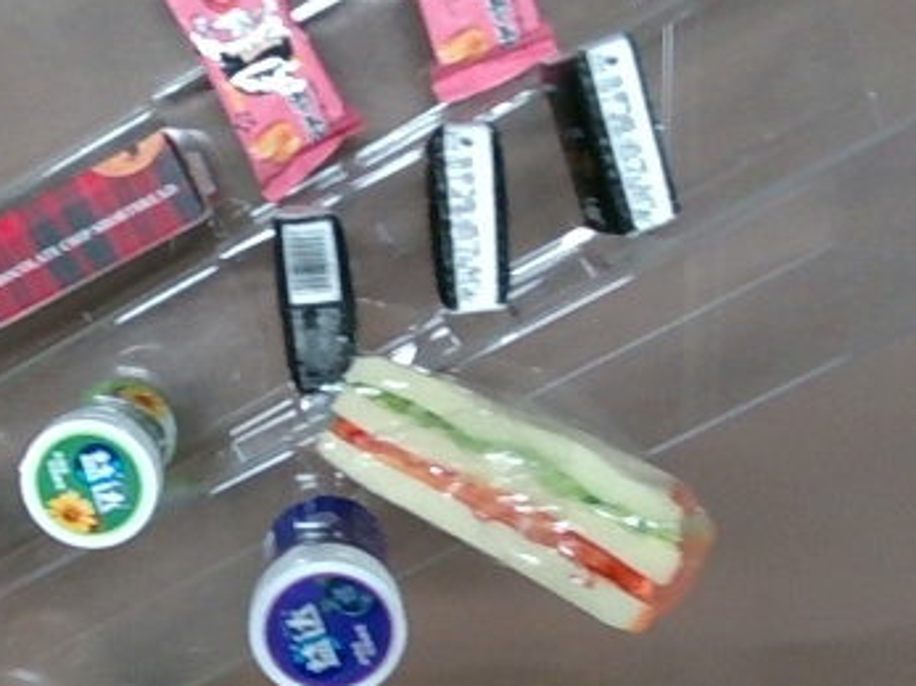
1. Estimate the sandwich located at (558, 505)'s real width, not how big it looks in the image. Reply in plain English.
Probably around 0.051m.
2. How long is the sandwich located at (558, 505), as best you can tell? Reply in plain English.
I'd put the sandwich located at (558, 505) at 0.148m.
